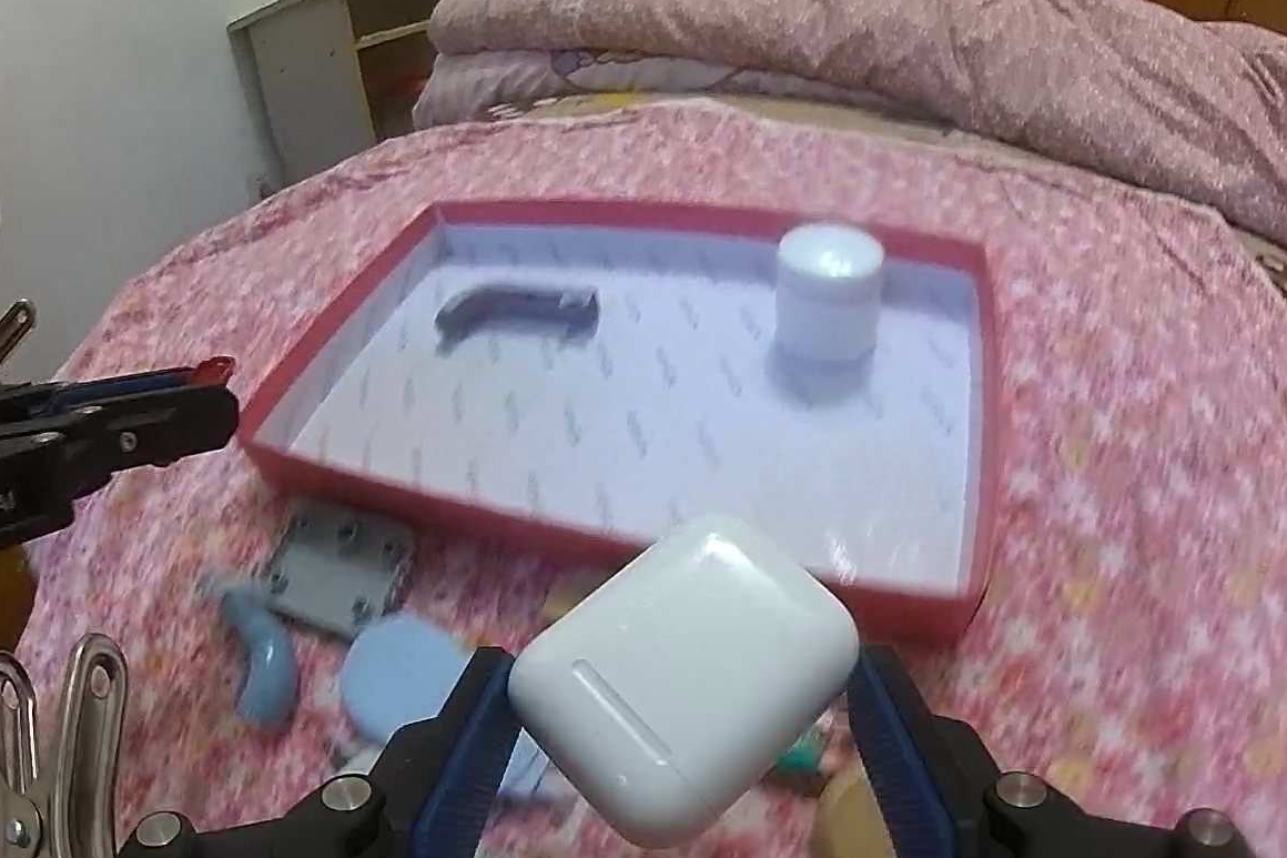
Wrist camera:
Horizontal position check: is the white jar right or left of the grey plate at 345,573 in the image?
right
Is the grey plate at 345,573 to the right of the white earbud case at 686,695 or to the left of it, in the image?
left
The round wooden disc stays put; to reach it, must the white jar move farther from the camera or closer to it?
closer
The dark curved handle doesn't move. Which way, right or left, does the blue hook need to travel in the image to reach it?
right
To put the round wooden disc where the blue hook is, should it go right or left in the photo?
left
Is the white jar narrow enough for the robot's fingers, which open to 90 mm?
yep
